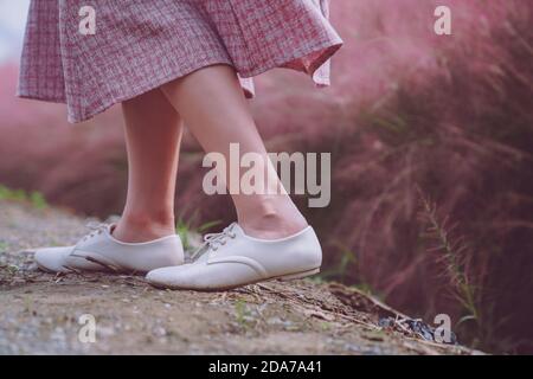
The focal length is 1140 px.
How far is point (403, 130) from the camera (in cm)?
238.3
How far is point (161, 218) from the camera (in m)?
1.837
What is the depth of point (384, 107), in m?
2.440
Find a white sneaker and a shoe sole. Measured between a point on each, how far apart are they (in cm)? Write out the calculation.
White sneaker: at (243, 261), depth ~ 160.5 cm
Shoe sole: at (233, 287), depth ~ 163.6 cm
Gap in the image plane ~ 4.2 cm
Depth gap = 163.6 - 160.5 = 3.1 cm
Total distance = sqrt(gap in the image plane**2 + depth gap**2) = sqrt(4.2**2 + 3.1**2) = 5.2 cm
